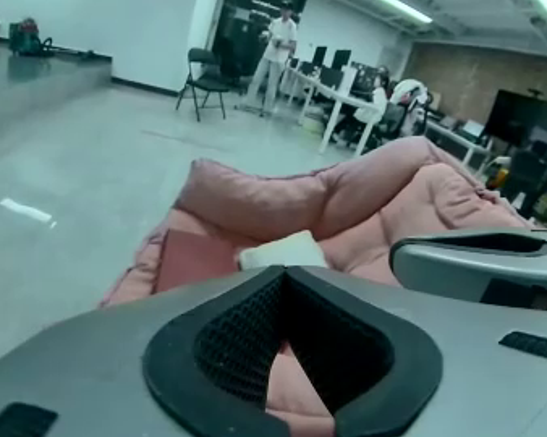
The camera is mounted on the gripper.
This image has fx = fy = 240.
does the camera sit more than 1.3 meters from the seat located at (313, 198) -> no
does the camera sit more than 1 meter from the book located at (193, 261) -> no
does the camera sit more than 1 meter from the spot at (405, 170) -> no
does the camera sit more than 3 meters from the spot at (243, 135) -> no
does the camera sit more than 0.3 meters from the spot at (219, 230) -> yes
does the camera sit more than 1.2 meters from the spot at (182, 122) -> yes
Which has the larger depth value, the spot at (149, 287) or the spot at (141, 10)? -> the spot at (141, 10)
